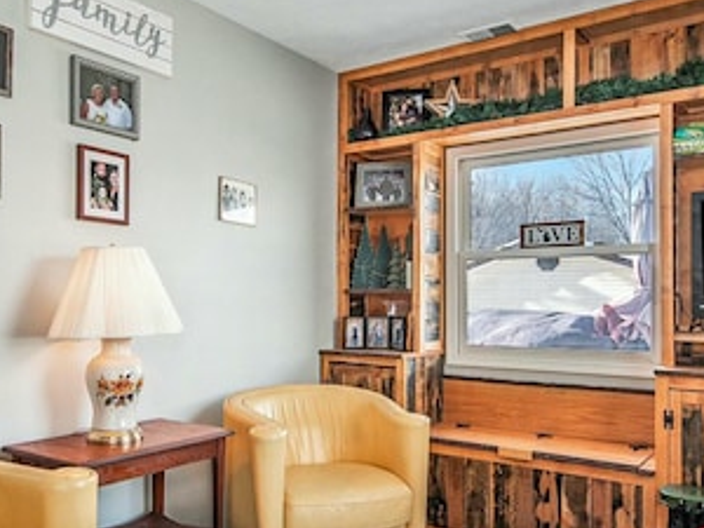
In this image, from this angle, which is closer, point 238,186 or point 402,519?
point 402,519

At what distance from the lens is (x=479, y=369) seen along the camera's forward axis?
3986 mm

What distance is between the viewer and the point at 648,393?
135 inches

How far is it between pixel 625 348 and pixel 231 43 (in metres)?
2.55

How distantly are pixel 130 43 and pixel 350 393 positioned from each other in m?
1.93

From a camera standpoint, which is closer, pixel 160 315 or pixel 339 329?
pixel 160 315

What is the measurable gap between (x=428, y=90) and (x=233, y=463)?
2.45 metres

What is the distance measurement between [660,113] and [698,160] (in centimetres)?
29

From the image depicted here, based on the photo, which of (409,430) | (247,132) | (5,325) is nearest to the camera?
(5,325)

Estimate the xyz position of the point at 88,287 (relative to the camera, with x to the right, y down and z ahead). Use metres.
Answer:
(-0.97, 0.09, 2.49)

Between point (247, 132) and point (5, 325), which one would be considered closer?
point (5, 325)

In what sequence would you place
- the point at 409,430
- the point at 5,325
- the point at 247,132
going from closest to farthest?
the point at 5,325 → the point at 409,430 → the point at 247,132

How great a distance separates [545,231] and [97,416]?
2490mm

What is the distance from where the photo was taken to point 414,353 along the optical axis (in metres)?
3.86

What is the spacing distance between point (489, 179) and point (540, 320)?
2.85 feet

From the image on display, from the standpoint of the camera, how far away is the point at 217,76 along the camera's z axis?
3.47 meters

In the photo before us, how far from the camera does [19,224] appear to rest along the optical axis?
2571 mm

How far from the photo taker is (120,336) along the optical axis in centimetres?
248

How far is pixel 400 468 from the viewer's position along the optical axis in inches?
121

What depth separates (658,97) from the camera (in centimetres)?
327

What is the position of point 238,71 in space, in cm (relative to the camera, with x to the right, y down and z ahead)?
(-60, -100, 361)

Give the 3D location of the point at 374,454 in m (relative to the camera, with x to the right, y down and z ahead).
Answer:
(0.10, 0.90, 3.25)

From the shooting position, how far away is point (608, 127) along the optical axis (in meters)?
3.63
